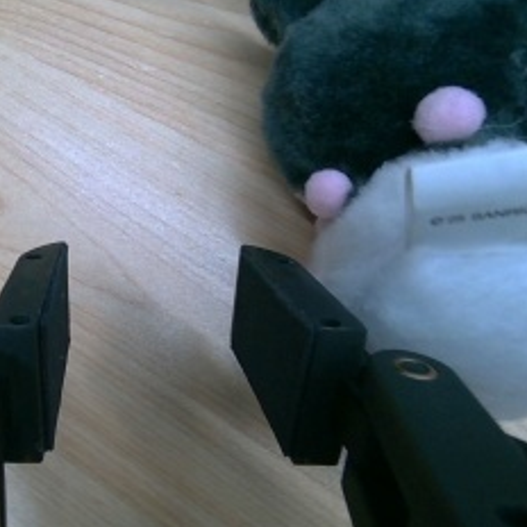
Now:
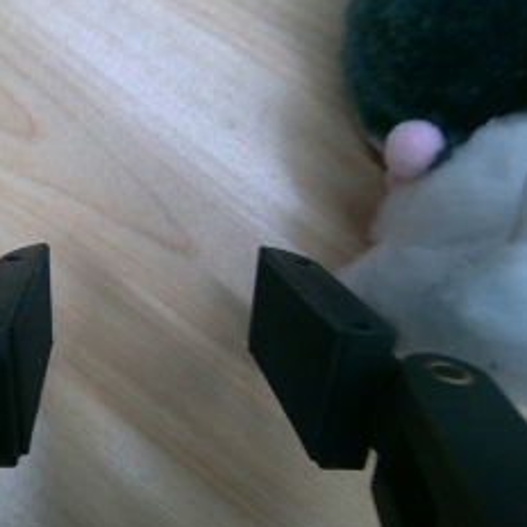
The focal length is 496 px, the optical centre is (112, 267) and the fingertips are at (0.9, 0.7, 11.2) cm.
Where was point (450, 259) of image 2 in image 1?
[367, 273]
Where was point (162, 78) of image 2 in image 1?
[115, 157]
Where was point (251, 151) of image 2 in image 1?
[197, 214]
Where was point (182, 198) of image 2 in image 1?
[138, 258]
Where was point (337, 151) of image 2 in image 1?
[273, 211]
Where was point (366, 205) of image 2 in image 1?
[300, 253]
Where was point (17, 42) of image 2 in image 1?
out of view
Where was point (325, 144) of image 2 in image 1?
[263, 206]
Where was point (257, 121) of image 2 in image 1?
[201, 189]
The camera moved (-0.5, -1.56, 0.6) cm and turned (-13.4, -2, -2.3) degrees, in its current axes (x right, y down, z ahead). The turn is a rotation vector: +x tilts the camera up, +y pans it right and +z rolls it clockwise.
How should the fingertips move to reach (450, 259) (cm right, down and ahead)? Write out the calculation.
In image 1: (367, 273)
Lens distortion: small
Corrected for the turn = (367, 273) rotated by (13.4, 2, 2.3) degrees = (397, 165)
Shift in y = 165 - 259 = -94 px
Pixels from centre = 165 - 267 = -102 px
Depth = (focal length * move down - pixels from centre * move ahead) / shift = (496 * (-1.56) - (-102) * 0.6) / (-94) = (-773.76 - (-61.2)) / (-94) = -712.56 / (-94) = 7.6 cm
Right of the camera = (x - centre x) * depth / focal length = (450 - 112) * 7.6 / 496 = 5.2 cm
Down from the camera = (y - centre y) * depth / focal length = (259 - 267) * 7.6 / 496 = -0.1 cm
From the fingertips = (right, down, depth) - fingertips = (5.2, -0.1, 7.6) - (0.9, 0.7, 11.2) = (4.3, -0.8, -3.6) cm
If I closed now, would that point be between the fingertips? no
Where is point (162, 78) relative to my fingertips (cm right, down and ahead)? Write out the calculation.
In image 1: (115, 157)
Lens distortion: small
Corrected for the turn = (115, 157) rotated by (13.4, 2, 2.3) degrees = (141, 27)
Shift in y = 27 - 78 = -51 px
Pixels from centre = 27 - 267 = -240 px
Depth = (focal length * move down - pixels from centre * move ahead) / shift = (496 * (-1.56) - (-240) * 0.6) / (-51) = (-773.76 - (-144)) / (-51) = -629.76 / (-51) = 12.3 cm
Right of the camera = (x - centre x) * depth / focal length = (162 - 112) * 12.3 / 496 = 1.2 cm
Down from the camera = (y - centre y) * depth / focal length = (78 - 267) * 12.3 / 496 = -4.7 cm
From the fingertips = (right, down, depth) - fingertips = (1.2, -4.7, 12.3) - (0.9, 0.7, 11.2) = (0.3, -5.4, 1.1) cm
If I closed now, would that point be between the fingertips? no
